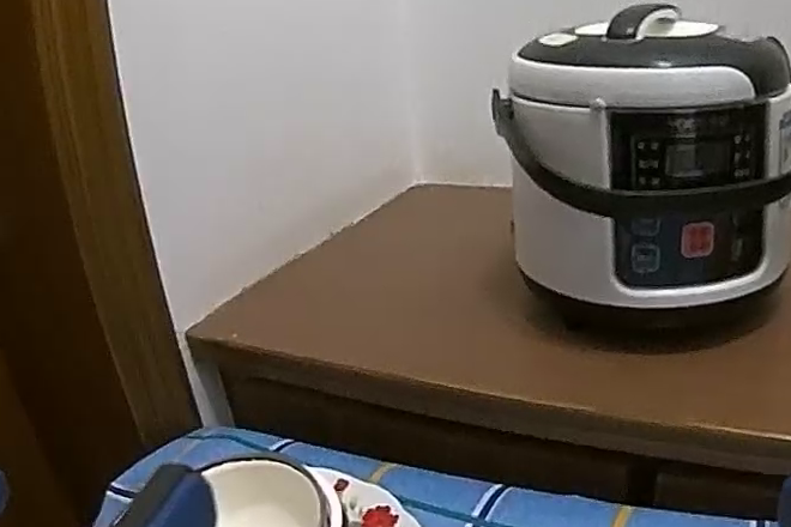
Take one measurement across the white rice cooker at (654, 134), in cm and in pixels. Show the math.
Real size ≈ 21.4 cm
Edges: (633, 6), (685, 324)
Apparent size = √((685 − 633)² + (324 − 6)²) = 322 px
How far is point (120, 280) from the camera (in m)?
0.489
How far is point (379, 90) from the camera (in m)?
0.791
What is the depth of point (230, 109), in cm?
58.4
